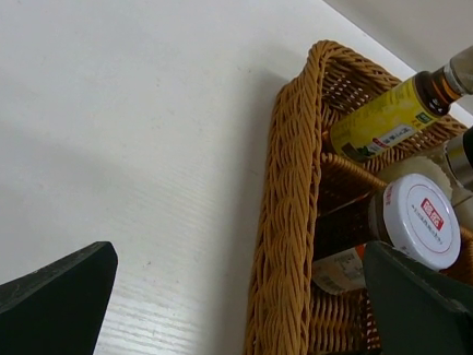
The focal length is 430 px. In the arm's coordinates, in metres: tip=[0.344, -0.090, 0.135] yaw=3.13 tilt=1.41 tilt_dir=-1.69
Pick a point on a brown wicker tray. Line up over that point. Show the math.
Brown wicker tray: pixel (294, 319)
Going straight down, the gripper lands at: (120, 320)
Gap right in the picture ≈ 0.075 m
Gap up in the picture ≈ -0.002 m
Picture right, in the arm's axes = (cos(yaw), sin(yaw)) = (cos(3.13), sin(3.13)) = (-1.000, 0.012)
Picture up, in the arm's axes = (-sin(yaw), cos(yaw)) = (-0.012, -1.000)
Move = gap right * picture right + gap up * picture up = 0.075 * (-1.000, 0.012) + (-0.002) * (-0.012, -1.000) = (-0.075, 0.003) m
Target = tip + move = (0.344, -0.090) + (-0.075, 0.003) = (0.269, -0.087) m
Distance to move = sqrt((-0.075)^2 + 0.003^2) = 0.075 m
Lined up already (within 0.02 m)? 0.075 >= 0.02, so no
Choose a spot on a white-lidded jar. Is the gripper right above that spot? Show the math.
White-lidded jar: pixel (410, 215)
Going straight down, the gripper lands at: (120, 320)
Gap right in the picture ≈ 0.128 m
Gap up in the picture ≈ 0.056 m
Picture right, in the arm's axes = (cos(yaw), sin(yaw)) = (cos(3.13), sin(3.13)) = (-1.000, 0.012)
Picture up, in the arm's axes = (-sin(yaw), cos(yaw)) = (-0.012, -1.000)
Move = gap right * picture right + gap up * picture up = 0.128 * (-1.000, 0.012) + 0.056 * (-0.012, -1.000) = (-0.129, -0.054) m
Target = tip + move = (0.344, -0.090) + (-0.129, -0.054) = (0.215, -0.144) m
Distance to move = sqrt((-0.129)^2 + (-0.054)^2) = 0.140 m
Lined up (within 0.02 m)? 0.140 >= 0.02, so no
